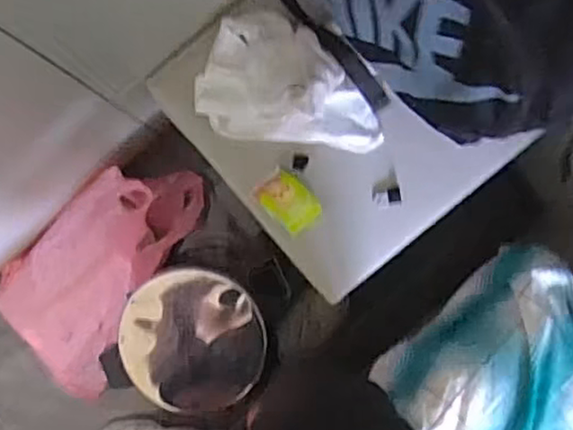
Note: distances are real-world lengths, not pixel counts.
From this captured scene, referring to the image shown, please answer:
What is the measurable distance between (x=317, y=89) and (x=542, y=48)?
27.8 centimetres

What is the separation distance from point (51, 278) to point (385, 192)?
23.39 inches

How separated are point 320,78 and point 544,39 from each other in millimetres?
278

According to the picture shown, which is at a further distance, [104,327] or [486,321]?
[104,327]

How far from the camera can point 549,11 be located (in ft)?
1.644

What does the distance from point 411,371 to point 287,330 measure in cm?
31.5

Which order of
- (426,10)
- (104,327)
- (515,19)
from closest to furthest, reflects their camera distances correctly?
(515,19) < (426,10) < (104,327)

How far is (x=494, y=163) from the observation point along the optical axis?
78.3cm

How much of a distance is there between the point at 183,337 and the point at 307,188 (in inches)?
12.15

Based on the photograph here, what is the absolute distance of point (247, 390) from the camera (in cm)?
92.5

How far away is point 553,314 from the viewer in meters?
0.796

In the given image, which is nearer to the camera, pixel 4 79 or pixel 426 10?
pixel 426 10

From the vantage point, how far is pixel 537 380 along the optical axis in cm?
77.9

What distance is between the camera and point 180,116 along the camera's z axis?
81.7 centimetres

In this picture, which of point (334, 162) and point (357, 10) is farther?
point (334, 162)

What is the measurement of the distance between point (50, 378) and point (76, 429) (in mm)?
107

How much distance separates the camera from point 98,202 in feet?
3.370

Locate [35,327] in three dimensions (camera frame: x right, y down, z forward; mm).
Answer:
(-420, 190, 1121)

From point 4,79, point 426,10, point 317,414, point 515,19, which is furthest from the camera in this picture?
point 4,79

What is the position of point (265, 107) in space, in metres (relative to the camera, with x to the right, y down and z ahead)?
(-0.023, -0.119, 0.763)

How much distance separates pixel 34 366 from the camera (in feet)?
3.918

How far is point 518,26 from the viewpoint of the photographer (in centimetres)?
51.6

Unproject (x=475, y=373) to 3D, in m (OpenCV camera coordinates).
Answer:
(0.223, 0.188, 0.790)
